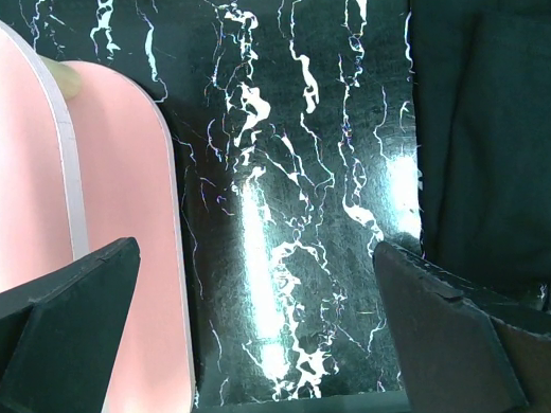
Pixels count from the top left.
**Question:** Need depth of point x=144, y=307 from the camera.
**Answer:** That's 38.6 cm.

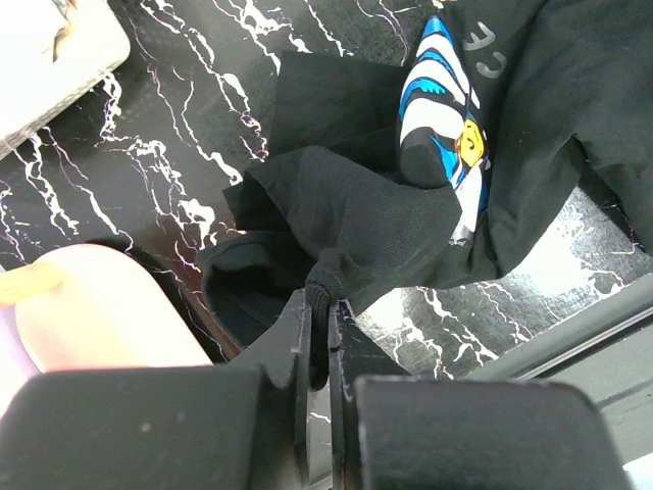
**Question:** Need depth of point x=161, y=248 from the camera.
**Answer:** That's 41.7 cm.

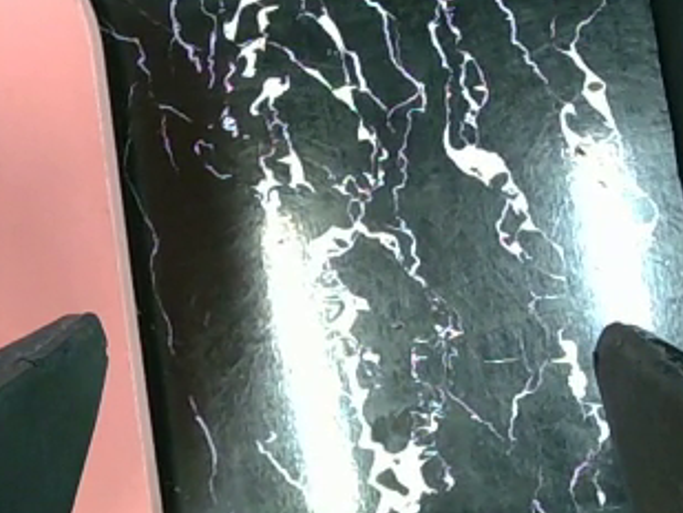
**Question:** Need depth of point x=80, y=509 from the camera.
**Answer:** That's 41.1 cm.

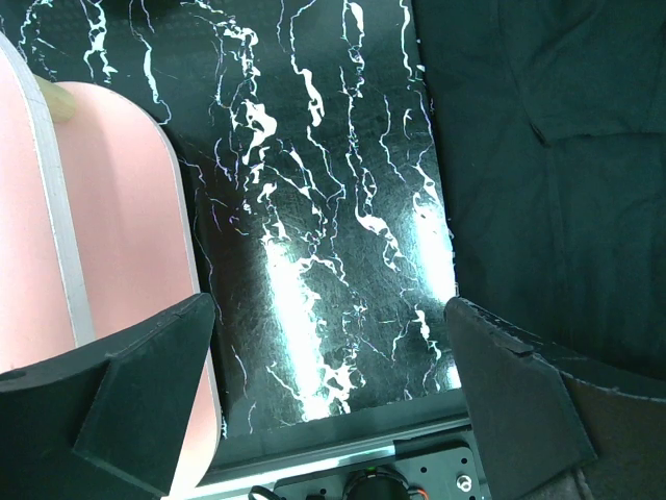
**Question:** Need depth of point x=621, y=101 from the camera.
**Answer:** That's 36.8 cm.

